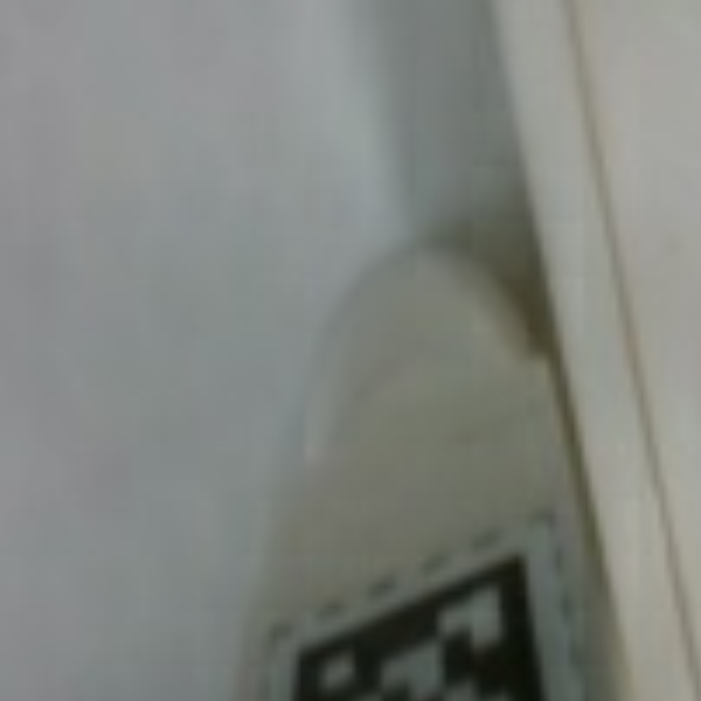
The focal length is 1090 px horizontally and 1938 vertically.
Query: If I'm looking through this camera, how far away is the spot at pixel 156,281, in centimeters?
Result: Approximately 14.6cm.
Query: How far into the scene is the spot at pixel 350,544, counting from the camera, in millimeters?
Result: Approximately 106mm.
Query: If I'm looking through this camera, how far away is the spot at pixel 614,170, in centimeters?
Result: Approximately 11.6cm.
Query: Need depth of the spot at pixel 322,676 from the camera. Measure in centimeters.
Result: Approximately 9.4cm.
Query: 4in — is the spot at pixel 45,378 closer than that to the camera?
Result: No.
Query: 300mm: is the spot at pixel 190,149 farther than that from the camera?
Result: No.
